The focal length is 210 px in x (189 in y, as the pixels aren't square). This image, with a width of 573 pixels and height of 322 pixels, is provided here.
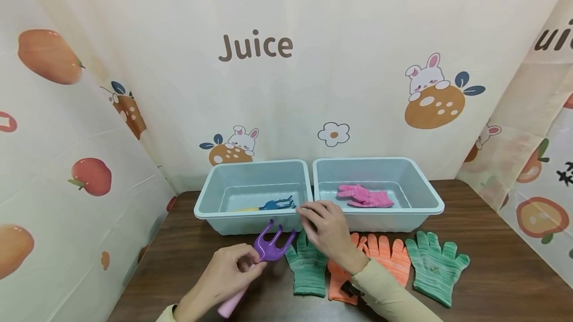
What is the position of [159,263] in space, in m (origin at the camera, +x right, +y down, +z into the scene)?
(-0.326, 0.293, 0.535)

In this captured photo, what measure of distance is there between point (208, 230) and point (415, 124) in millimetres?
681

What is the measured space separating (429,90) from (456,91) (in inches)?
2.21

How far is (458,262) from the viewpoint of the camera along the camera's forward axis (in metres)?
0.484

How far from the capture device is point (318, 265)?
19.89 inches

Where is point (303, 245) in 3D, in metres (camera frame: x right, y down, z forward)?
(0.044, 0.248, 0.551)

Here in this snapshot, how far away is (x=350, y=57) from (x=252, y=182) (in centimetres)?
47.8

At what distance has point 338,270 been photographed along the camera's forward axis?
0.493 meters

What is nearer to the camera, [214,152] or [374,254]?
[374,254]

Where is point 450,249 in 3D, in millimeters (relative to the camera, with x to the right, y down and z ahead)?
(407, 243, 517)

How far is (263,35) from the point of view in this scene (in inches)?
17.19

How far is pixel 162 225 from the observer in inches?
25.18

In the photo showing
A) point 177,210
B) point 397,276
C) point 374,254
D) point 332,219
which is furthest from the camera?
point 177,210

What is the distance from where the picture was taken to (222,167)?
64.3 cm

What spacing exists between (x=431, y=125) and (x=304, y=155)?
357mm

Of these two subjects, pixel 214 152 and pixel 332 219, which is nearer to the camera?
pixel 332 219

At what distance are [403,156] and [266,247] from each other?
0.483 m

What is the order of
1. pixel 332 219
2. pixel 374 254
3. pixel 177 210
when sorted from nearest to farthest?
pixel 332 219 < pixel 374 254 < pixel 177 210

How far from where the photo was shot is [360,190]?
2.195 feet

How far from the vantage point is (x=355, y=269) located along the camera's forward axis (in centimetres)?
39.6

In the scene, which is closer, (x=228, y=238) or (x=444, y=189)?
(x=228, y=238)

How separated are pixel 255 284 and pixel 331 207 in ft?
0.916

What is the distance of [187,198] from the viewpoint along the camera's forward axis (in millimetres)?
723
